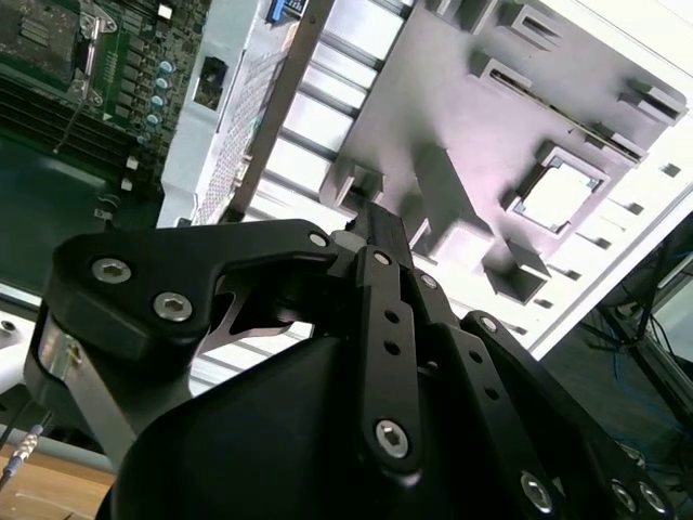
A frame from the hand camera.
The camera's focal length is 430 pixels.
1. Tell me how far into the scene point <247, 387> sits, measured from the camera. Give it in mm.
71mm.
2. Say the depth of point <646, 455>. Give it in mm.
I'd estimate 1848mm.
3. Compute the depth of point <47, 83> in camera coordinates. Give it in mm.
Approximately 315mm.
4. Which is more close to camera, point <239, 96> or point <403, 24>?
Going with point <239, 96>.
5. Point <239, 96> and point <646, 455>: distance? Give it in mm.
2340mm
6. What distance separates point <653, 95> from the camera? Give it in mm.
Looks like 296mm.
7. Please report the distance between the lens and point <30, 167>. Give it in mm.
About 329mm from the camera.
